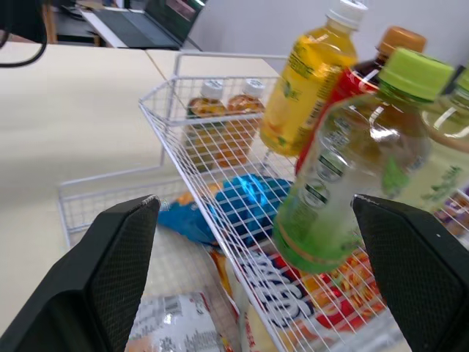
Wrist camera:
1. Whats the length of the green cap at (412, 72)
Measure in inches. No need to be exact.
1
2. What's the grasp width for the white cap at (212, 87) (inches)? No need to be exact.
1
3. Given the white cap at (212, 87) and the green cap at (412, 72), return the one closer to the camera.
green cap
